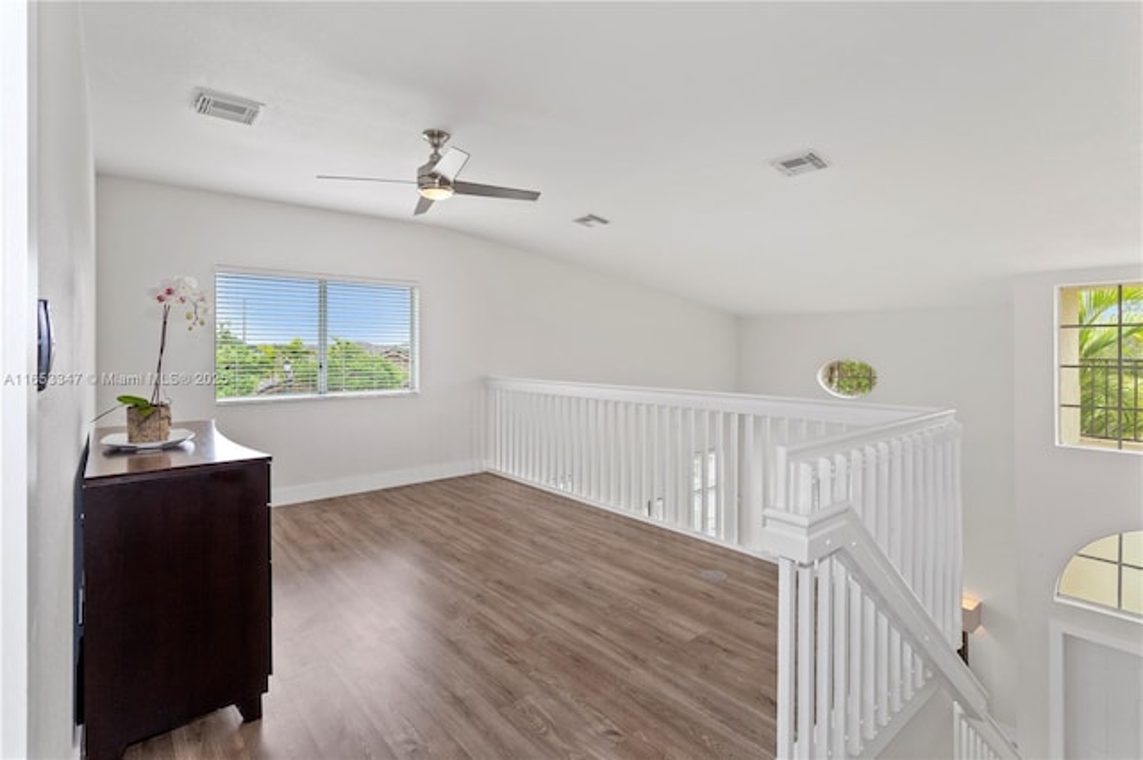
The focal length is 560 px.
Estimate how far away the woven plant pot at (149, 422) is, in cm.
223.0
